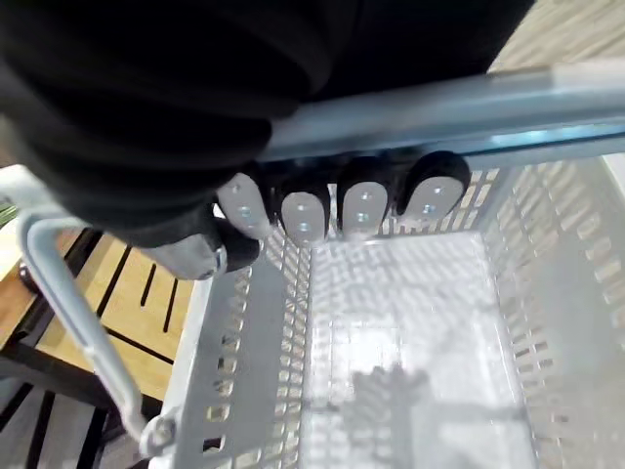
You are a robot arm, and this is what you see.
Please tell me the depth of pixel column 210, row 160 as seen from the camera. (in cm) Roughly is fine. 6 centimeters.
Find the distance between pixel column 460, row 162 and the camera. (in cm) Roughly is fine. 7 centimeters.
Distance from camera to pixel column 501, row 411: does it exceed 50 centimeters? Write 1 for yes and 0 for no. 0
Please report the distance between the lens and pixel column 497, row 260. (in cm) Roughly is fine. 31 centimeters.
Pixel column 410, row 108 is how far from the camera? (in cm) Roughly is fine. 7 centimeters.
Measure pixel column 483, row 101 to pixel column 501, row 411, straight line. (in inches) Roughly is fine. 13 inches.
